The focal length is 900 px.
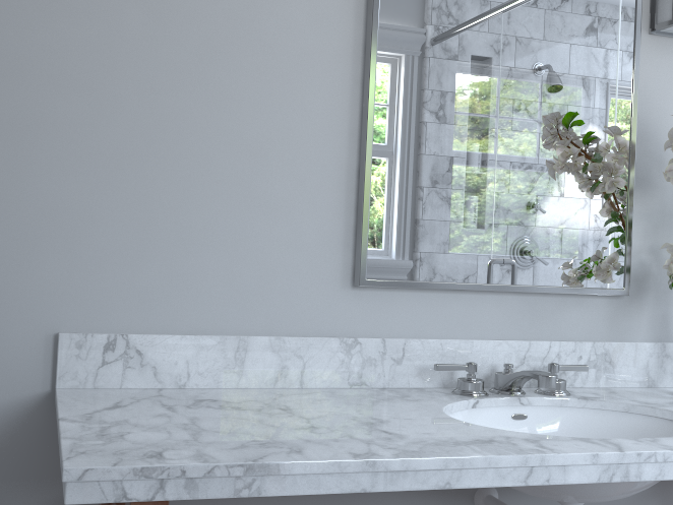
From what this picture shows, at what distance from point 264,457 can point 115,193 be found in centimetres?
75

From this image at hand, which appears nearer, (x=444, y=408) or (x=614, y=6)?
(x=444, y=408)

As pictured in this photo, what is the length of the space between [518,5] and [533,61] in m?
0.13

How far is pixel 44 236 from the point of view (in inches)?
70.1

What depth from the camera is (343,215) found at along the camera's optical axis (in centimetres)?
197

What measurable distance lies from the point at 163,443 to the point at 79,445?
4.7 inches

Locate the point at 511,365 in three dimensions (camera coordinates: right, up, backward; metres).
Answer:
(0.39, -0.25, -2.01)

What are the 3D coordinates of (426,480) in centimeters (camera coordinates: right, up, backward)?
(13, -34, -136)

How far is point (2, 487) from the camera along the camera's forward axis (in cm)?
177

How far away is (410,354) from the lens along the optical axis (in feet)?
6.59

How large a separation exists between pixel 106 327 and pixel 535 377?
88cm

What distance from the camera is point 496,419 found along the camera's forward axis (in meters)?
1.94

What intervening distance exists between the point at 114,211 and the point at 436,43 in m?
0.80

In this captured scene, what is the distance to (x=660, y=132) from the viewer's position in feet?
7.30

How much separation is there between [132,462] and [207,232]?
727mm

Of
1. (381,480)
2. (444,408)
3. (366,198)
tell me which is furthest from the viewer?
(366,198)

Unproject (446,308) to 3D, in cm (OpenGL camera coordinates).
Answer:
(25, -13, -205)

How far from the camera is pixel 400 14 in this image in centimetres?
198

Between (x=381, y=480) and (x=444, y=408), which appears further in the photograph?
(x=444, y=408)

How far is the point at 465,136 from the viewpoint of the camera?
2.03 meters

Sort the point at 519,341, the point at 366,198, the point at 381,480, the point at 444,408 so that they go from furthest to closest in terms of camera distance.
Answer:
the point at 519,341 > the point at 366,198 > the point at 444,408 > the point at 381,480

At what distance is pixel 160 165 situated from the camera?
6.06ft

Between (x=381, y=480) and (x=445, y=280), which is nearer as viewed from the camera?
(x=381, y=480)
